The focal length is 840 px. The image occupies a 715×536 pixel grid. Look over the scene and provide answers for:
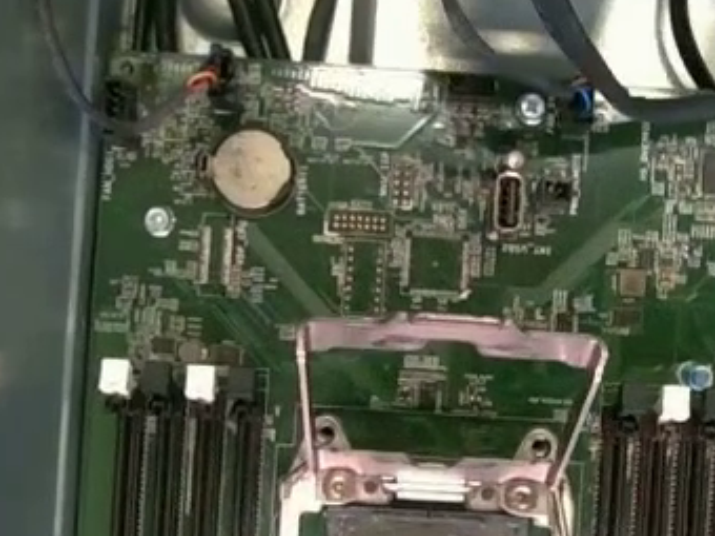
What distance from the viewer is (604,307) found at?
0.707 feet

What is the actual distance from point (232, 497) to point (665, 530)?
0.112 metres

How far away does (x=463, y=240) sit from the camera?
0.219 meters

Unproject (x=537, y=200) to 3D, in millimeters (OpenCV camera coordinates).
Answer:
(47, -17, 218)

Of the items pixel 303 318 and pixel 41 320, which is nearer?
pixel 41 320

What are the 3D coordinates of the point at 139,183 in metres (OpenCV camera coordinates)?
(-0.056, -0.021, 0.223)

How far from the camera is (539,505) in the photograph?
0.678 feet

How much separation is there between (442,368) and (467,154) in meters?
0.057

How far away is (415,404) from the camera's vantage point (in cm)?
21.5

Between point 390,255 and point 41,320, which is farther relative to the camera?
point 390,255

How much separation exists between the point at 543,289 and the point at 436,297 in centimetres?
2.8

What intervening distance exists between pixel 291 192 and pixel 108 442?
8.0 centimetres

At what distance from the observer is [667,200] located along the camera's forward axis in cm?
21.8

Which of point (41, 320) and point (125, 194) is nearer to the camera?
point (41, 320)

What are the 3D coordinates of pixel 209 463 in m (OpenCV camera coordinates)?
(-0.038, 0.050, 0.213)

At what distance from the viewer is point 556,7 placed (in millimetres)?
169

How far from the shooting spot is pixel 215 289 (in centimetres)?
22.0

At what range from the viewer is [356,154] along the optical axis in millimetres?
222

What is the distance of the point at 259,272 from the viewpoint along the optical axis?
0.721ft

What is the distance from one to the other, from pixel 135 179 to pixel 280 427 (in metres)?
0.075

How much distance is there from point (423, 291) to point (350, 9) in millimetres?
84
